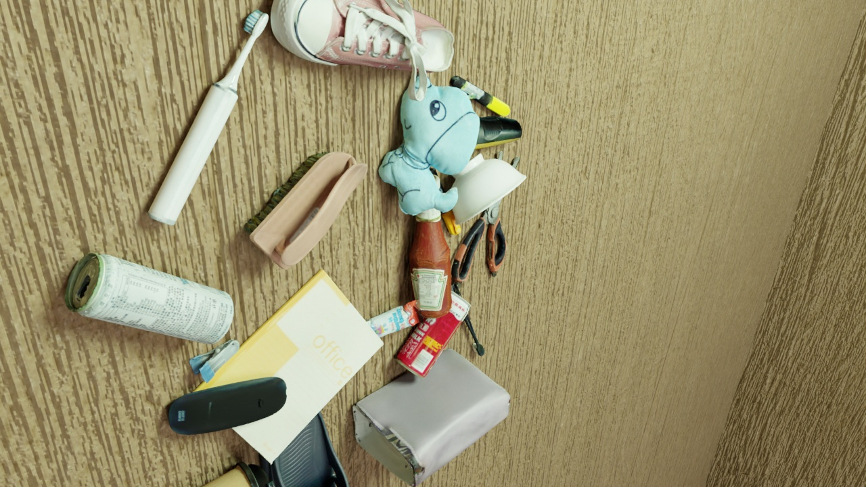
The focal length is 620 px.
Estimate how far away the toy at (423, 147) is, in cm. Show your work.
Edge pixels: (450, 86), (408, 214)
Real size ≈ 16.7 cm
Apparent size = √((450 - 408)² + (214 - 86)²) = 135 px
Distance from the camera = focal length × real size / apparent size = 620 × 16.7 / 135 = 76.7 cm
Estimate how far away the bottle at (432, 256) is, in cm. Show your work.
Edge pixels: (425, 210), (433, 318)
Real size ≈ 15.0 cm
Apparent size = √((433 - 425)² + (318 - 210)²) = 108 px
Distance from the camera = focal length × real size / apparent size = 620 × 15.0 / 108 = 86.1 cm
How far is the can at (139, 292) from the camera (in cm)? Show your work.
Edge pixels: (68, 278), (233, 320)
Real size ≈ 16.5 cm
Apparent size = √((233 - 68)² + (320 - 278)²) = 170 px
Distance from the camera = focal length × real size / apparent size = 620 × 16.5 / 170 = 60.2 cm
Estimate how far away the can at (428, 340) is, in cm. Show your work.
Edge pixels: (458, 295), (407, 369)
Real size ≈ 13.7 cm
Apparent size = √((458 - 407)² + (369 - 295)²) = 90 px
Distance from the camera = focal length × real size / apparent size = 620 × 13.7 / 90 = 94.4 cm
